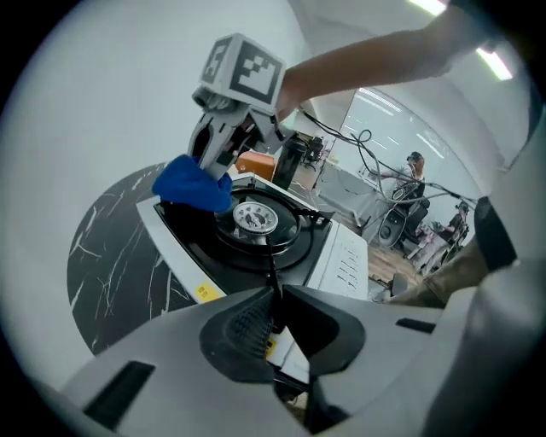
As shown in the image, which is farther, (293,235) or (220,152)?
(293,235)

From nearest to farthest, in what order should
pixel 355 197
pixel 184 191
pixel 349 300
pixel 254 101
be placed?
pixel 349 300, pixel 254 101, pixel 184 191, pixel 355 197

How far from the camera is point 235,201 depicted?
8.07 inches

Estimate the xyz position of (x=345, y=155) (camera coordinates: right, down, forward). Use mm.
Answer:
(1328, -1204, 2063)

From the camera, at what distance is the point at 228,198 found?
0.543 feet

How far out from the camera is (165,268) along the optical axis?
0.159 meters

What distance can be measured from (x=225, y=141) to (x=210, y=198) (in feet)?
0.233

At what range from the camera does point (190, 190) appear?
0.135m

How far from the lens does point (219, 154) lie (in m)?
0.130

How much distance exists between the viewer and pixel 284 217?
21.1 centimetres

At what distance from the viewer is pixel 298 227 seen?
7.54 inches

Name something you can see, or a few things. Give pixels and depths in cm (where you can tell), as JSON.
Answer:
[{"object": "pan support", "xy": [272, 277]}, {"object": "burner", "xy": [254, 219], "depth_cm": 18.9}, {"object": "round black marble table", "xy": [110, 247]}]

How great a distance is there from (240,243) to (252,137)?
0.141 m

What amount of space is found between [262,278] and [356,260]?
146mm

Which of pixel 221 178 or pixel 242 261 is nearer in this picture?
pixel 242 261

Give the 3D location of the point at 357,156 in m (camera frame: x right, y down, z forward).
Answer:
(1.532, -1.175, 1.977)

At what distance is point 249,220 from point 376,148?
110.75 inches

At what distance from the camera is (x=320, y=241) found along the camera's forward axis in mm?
186
